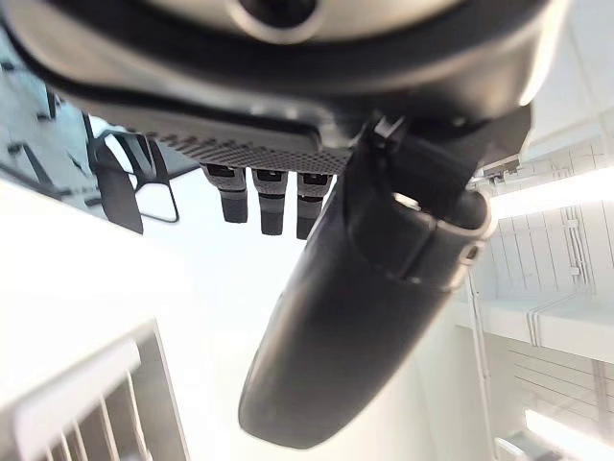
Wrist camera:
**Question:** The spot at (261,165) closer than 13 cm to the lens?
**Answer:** yes

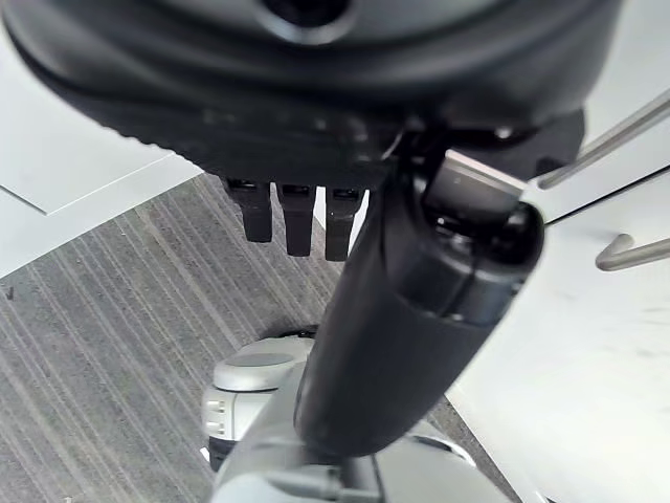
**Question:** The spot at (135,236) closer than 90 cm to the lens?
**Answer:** yes

